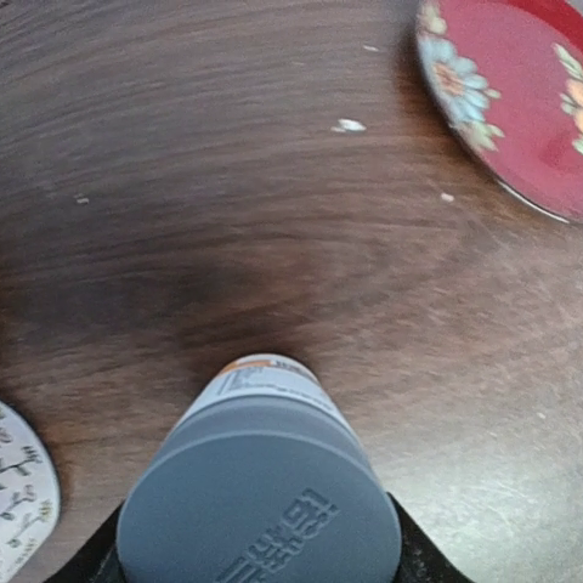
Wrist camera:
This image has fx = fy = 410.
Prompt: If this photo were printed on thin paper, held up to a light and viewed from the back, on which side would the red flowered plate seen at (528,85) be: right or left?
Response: left

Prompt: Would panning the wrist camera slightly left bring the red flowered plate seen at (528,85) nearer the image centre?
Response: no

